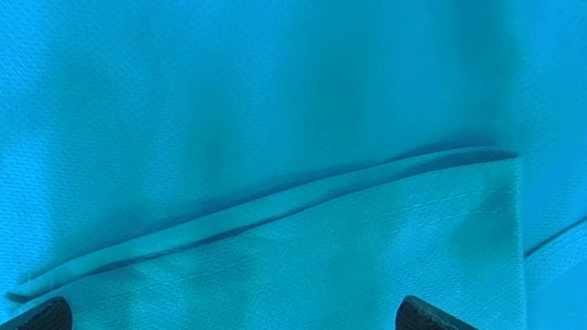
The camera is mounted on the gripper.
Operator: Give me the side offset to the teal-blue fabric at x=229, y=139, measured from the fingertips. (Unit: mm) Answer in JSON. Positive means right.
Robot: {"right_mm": -2}
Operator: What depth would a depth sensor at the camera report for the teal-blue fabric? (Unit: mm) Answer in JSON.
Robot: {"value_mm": 148}
